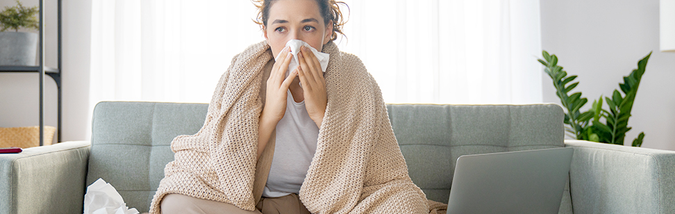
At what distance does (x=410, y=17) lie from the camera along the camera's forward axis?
2.37 metres

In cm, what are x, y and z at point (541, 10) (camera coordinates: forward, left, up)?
(250, -120, 57)

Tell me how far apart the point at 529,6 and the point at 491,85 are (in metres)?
0.51

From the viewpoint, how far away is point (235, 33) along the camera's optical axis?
231 centimetres

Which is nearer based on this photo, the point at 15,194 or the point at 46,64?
the point at 15,194

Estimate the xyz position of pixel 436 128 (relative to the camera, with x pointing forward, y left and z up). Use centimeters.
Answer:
(154, -36, -8)

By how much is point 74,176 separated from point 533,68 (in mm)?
2258

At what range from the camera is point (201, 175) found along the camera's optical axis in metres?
1.11

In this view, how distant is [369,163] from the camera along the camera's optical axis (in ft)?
3.82

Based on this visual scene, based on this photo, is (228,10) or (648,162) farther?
(228,10)

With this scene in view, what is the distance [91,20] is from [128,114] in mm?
1089

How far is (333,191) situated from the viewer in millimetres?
1105

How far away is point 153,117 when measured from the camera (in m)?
1.49

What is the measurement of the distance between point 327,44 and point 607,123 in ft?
5.77

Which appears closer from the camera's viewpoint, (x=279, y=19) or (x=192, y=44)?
(x=279, y=19)

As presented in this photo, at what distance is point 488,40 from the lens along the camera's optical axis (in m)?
2.40

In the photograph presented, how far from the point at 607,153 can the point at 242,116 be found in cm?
108

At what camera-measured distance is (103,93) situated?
2.25 meters

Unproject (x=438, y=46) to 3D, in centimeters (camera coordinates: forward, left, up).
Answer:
(236, -56, 33)

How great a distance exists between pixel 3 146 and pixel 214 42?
1123 millimetres

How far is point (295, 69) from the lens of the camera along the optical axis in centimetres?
111
